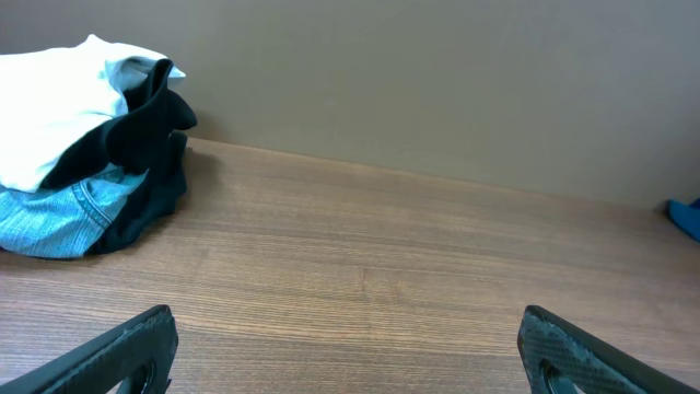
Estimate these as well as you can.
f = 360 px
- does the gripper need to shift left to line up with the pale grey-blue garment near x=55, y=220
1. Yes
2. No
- 1.
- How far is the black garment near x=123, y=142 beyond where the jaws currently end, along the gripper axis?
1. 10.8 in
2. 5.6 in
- 1.
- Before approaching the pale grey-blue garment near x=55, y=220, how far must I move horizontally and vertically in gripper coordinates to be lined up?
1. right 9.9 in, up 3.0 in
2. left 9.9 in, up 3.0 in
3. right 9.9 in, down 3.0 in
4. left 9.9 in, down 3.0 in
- 4.
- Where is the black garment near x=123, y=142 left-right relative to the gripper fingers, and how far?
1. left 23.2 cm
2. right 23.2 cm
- 1.
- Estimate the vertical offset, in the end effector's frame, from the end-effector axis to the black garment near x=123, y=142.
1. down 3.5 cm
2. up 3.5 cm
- 1.
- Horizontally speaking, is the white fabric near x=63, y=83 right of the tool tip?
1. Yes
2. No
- 2.
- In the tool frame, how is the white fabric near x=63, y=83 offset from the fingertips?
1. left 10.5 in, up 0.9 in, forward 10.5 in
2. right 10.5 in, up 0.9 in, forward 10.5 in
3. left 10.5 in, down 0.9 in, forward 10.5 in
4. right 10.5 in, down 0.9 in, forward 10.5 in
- 1.
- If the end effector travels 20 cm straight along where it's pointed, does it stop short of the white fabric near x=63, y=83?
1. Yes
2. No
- 1.
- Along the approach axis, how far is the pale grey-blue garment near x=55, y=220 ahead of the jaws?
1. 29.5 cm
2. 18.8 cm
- 2.
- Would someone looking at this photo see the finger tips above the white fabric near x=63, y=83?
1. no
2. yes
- 1.
